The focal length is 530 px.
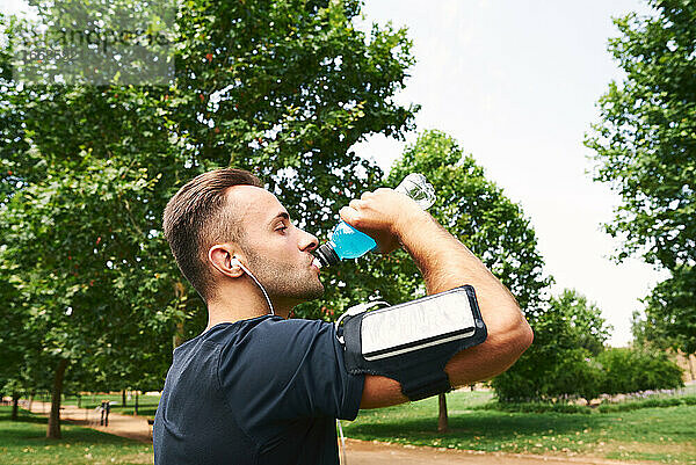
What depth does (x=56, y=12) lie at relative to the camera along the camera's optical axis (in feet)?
45.7

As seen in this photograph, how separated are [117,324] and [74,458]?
7206mm

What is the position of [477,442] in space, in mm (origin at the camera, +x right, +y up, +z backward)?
(5102, -8282, -20781)

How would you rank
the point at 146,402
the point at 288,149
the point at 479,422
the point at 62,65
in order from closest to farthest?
the point at 288,149 < the point at 62,65 < the point at 479,422 < the point at 146,402

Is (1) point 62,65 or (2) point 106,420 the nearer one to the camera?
(1) point 62,65

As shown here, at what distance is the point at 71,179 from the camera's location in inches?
437

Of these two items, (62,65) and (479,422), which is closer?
(62,65)

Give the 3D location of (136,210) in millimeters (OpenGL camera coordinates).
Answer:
(-4778, 497, -11891)

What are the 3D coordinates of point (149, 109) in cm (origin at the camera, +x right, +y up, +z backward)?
(-444, 274, -1175)

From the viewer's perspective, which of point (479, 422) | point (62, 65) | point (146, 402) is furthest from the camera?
point (146, 402)

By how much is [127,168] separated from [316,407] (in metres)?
10.6

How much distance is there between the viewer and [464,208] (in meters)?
25.3

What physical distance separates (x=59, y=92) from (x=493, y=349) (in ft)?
48.6

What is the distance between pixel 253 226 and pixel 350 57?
12035 mm

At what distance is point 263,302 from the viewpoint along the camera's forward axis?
6.25 ft

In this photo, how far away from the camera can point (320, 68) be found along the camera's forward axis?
13133mm

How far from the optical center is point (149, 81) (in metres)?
13.5

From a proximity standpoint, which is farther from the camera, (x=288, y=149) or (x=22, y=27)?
(x=22, y=27)

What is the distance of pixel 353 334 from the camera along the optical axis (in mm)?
1396

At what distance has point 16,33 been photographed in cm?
1430

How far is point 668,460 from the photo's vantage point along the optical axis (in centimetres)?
1514

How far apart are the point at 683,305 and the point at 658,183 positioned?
3.92 m

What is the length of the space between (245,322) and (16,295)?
16.1 metres
